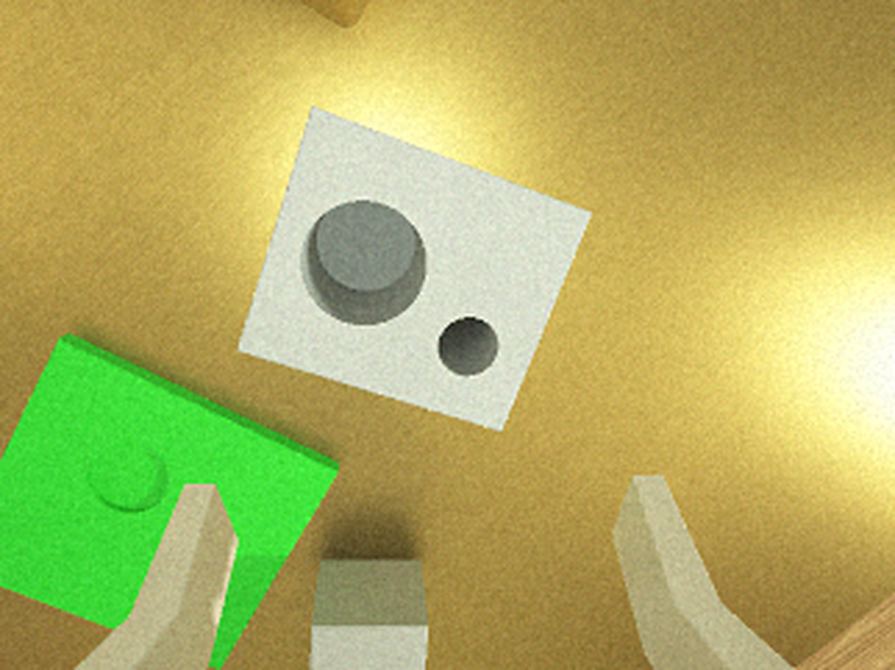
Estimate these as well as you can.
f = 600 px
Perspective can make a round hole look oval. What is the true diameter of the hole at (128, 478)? Roughly 1.2 inches
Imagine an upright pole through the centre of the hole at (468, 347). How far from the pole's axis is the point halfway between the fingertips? Roughly 1.0 inches
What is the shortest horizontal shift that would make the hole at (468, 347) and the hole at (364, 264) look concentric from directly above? Roughly 1.5 inches
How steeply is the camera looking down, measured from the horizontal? Roughly 73 deg
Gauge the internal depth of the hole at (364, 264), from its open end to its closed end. Roughly 2.0 inches
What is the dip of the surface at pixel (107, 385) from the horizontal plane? Roughly 0 deg
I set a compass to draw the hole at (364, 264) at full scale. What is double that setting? Roughly 1.4 inches
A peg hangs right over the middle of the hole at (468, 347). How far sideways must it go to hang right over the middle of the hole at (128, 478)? Roughly 5.6 inches
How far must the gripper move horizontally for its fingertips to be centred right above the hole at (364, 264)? Roughly 1.8 inches
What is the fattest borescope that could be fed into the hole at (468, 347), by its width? Roughly 0.7 inches
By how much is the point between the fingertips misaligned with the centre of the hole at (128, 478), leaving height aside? Roughly 4.7 inches
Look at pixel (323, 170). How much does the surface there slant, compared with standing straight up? Roughly 90 deg
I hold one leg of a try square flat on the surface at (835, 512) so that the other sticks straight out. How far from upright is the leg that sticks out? Roughly 0 deg
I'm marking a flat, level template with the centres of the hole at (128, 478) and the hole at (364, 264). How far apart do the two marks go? Roughly 5.3 inches
